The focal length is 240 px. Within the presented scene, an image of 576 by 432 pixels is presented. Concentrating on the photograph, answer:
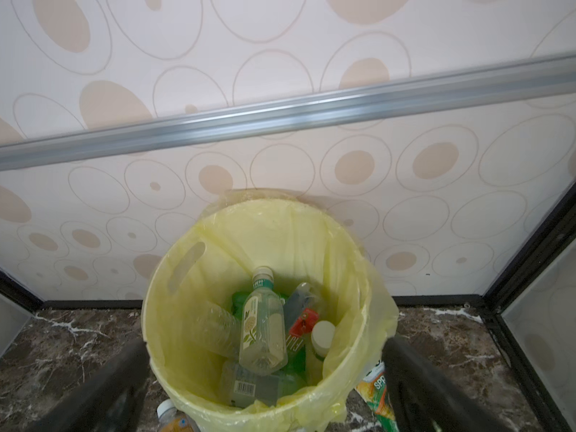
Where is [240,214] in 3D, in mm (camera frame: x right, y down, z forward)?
(-78, -2, 384)

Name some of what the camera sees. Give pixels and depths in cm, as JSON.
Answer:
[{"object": "bin", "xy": [294, 239], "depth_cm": 41.4}]

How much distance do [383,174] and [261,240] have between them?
0.22 metres

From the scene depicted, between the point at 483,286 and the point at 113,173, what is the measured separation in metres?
0.77

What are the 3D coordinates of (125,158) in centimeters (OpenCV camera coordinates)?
(-26.5, -8.7, 36.8)

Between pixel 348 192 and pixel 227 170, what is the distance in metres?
0.20

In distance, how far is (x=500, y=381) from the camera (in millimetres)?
454

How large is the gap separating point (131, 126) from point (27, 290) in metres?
0.69

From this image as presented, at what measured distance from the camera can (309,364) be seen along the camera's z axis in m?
0.41

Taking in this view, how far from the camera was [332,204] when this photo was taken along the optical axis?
42.8 cm

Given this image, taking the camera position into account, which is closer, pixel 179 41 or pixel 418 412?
pixel 418 412

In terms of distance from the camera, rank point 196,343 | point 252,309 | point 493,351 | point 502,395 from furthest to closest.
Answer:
point 493,351
point 502,395
point 252,309
point 196,343

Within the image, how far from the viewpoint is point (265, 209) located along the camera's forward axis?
1.268 feet

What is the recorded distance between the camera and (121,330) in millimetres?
560

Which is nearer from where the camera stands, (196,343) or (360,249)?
(360,249)

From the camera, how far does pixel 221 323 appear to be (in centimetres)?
37.8

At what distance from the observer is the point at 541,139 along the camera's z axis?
34.9 centimetres

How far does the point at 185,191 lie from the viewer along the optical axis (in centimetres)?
41.2
